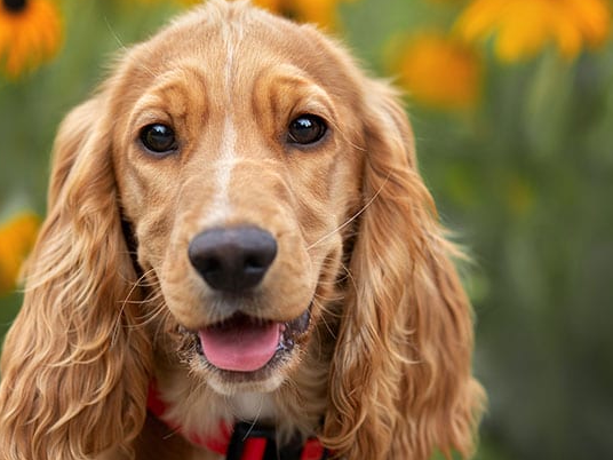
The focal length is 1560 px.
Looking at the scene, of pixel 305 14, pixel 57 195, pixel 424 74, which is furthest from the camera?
pixel 424 74

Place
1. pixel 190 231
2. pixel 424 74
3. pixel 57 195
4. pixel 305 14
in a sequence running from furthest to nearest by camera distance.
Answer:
pixel 424 74 → pixel 305 14 → pixel 57 195 → pixel 190 231

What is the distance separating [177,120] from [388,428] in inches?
23.3

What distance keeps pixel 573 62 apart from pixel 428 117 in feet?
1.77

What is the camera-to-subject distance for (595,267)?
4.04m

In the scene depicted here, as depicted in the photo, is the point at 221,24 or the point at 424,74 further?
the point at 424,74

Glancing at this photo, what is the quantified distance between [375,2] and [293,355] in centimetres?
324

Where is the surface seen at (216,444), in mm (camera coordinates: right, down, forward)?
(-142, 341, 2461)

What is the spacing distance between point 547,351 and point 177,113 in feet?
5.73

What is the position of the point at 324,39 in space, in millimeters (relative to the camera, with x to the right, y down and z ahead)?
(27, -304, 2523)

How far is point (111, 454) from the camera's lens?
2.52 meters

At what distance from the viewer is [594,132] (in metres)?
4.29

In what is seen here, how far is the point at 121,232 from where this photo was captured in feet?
8.10

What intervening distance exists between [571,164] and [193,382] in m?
1.84

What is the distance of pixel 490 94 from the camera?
428 cm

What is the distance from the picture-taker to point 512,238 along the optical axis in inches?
157

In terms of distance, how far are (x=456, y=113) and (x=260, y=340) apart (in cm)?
253

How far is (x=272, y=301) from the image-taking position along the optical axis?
2122 millimetres

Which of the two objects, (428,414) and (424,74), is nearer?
(428,414)

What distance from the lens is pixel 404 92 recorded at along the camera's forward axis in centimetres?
279

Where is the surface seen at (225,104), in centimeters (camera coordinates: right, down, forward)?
(-12, -18, 230)

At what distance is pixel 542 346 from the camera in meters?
3.81
